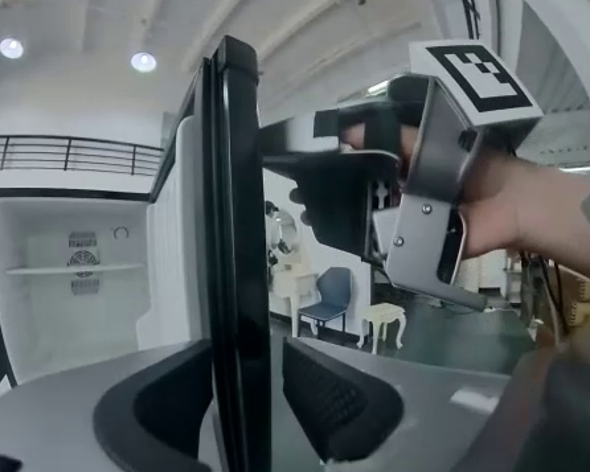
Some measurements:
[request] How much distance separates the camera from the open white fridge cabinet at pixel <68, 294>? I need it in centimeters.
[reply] ~34.4 centimeters
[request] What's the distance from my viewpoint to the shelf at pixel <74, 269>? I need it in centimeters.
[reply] ~35.9 centimeters
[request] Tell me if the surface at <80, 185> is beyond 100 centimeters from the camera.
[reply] yes
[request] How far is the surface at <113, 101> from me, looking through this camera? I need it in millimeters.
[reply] ~3021 millimeters
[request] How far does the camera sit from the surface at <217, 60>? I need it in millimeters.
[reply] ~106 millimeters
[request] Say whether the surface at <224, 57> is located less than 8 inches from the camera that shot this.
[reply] yes
